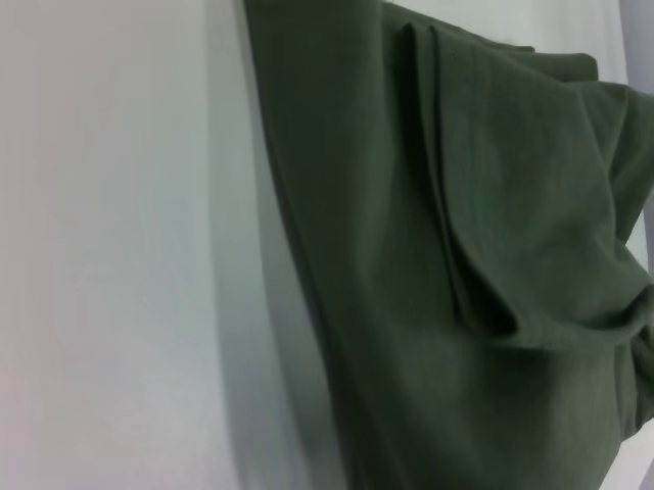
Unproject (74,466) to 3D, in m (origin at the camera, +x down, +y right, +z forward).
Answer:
(0.044, -0.050, 0.128)

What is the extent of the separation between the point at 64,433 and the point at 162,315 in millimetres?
35

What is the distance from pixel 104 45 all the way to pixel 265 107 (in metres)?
0.057

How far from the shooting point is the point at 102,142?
142 millimetres

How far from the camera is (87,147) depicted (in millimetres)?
139

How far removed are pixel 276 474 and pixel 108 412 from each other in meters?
0.060

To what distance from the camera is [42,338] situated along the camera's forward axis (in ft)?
0.413

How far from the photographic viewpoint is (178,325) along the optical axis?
0.509 feet

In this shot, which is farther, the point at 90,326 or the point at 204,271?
the point at 204,271

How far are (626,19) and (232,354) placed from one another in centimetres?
73.1

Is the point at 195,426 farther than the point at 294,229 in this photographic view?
No

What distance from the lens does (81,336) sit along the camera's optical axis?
0.133 metres

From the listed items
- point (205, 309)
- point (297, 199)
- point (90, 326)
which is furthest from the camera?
point (297, 199)

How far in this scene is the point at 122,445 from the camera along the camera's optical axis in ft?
0.453

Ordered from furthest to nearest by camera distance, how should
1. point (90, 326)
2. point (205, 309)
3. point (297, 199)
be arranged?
point (297, 199)
point (205, 309)
point (90, 326)

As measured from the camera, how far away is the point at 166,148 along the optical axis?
15.8 cm

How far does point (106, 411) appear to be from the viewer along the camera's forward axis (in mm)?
136

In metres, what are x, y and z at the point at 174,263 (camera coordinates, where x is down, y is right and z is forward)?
(0.004, -0.036, 0.156)

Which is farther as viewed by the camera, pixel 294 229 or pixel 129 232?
pixel 294 229

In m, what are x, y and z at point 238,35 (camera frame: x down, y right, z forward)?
(-0.063, -0.024, 0.185)

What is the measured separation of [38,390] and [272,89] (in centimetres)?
11.3

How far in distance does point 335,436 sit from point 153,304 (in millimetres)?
83

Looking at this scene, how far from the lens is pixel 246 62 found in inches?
7.34
